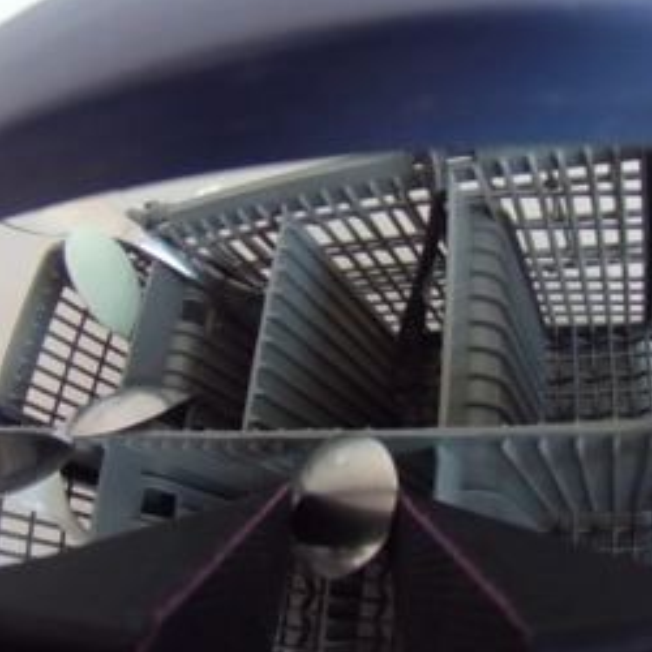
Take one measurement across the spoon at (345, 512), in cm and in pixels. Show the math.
True size ≈ 2.5 cm
Edge pixels: (345, 439), (345, 575)
Apparent size = 575 - 439 = 136 px
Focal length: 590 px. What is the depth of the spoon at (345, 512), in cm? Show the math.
Distance = focal length * true size / apparent size = 590 * 2.5 / 136 = 10.8 cm
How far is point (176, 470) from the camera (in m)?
0.172
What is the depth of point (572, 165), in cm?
13.6
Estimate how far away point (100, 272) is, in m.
0.167
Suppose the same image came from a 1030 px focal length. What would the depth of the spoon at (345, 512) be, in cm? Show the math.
Distance = focal length * true size / apparent size = 1030 * 2.5 / 136 = 18.9 cm
